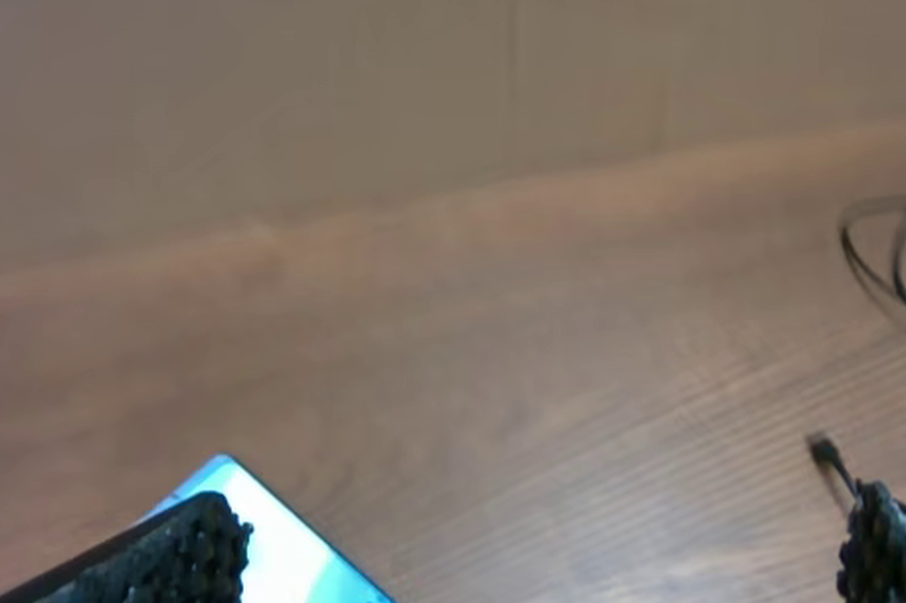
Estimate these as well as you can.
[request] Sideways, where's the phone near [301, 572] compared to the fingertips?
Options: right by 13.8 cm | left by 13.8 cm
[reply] left by 13.8 cm
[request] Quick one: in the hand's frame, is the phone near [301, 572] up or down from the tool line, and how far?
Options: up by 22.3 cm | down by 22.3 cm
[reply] down by 22.3 cm
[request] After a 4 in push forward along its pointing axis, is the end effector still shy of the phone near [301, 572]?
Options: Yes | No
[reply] Yes
